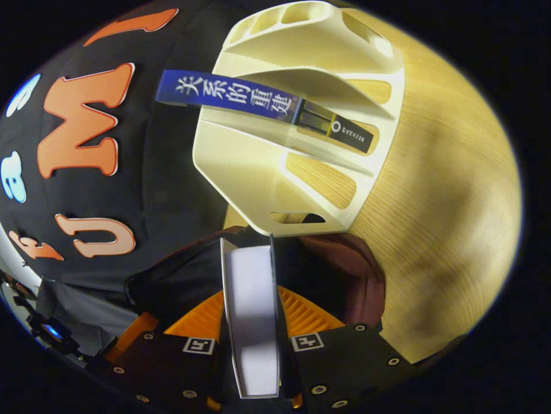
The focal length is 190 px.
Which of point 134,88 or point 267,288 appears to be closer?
point 267,288

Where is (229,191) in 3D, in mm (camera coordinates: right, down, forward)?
(-57, -23, 227)

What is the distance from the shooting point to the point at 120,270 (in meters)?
0.576

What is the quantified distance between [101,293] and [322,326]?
3.550ft

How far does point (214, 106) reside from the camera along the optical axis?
107 millimetres

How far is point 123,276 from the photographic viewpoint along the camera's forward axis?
593 mm

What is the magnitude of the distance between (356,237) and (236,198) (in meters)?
0.159

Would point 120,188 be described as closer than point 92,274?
Yes

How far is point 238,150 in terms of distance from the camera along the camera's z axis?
32.3 cm

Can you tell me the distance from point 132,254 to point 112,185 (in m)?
0.381

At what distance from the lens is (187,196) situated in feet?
1.847

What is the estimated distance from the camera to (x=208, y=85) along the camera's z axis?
9.5 cm

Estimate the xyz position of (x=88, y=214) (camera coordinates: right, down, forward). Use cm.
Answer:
(-59.9, 2.1, 36.0)

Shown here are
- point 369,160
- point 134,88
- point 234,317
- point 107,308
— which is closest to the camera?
point 234,317

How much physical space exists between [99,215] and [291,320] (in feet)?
2.143

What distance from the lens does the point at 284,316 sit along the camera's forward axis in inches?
3.72

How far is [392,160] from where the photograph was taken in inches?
7.06

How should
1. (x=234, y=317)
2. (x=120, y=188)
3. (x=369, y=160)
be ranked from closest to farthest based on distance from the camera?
(x=234, y=317) → (x=369, y=160) → (x=120, y=188)

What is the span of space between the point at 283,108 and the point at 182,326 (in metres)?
0.188

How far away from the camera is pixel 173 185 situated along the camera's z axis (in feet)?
1.662

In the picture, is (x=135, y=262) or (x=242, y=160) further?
(x=135, y=262)

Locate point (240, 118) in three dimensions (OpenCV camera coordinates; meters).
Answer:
(-0.054, -0.178, 0.286)

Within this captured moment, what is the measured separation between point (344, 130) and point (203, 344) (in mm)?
226
